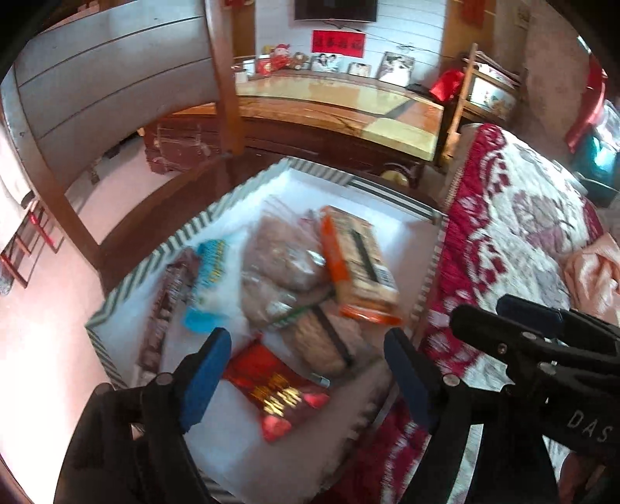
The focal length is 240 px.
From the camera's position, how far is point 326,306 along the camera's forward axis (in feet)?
0.57

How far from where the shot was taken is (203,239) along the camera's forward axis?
9.38 inches

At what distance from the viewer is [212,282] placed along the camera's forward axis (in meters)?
0.15

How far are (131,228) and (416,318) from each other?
36.4 centimetres

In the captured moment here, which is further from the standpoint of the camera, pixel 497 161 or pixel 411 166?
pixel 411 166

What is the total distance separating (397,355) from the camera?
94 millimetres

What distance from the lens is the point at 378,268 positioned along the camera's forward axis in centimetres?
19.8

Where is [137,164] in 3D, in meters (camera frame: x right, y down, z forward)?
(-1.236, -0.755, 1.290)

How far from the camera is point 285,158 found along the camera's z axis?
303 millimetres

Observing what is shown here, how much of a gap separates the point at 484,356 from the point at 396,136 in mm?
462

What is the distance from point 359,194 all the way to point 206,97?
0.29 metres

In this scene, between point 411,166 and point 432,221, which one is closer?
point 432,221

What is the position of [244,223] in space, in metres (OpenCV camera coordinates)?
(-0.071, -0.050, 0.264)

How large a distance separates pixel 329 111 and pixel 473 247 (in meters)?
0.49

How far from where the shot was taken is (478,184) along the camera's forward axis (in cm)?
36.0

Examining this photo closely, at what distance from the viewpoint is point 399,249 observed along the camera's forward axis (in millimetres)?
245

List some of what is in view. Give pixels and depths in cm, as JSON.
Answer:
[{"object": "dark bar", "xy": [167, 299], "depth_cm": 16.1}, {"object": "blue Sachima packet", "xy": [207, 283], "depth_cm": 15.3}, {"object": "long wooden table", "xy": [349, 105], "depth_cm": 58.8}, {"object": "red packet", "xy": [277, 396], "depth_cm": 13.0}, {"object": "orange cracker pack", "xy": [359, 264], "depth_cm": 18.5}]

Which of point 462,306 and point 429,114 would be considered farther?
point 429,114
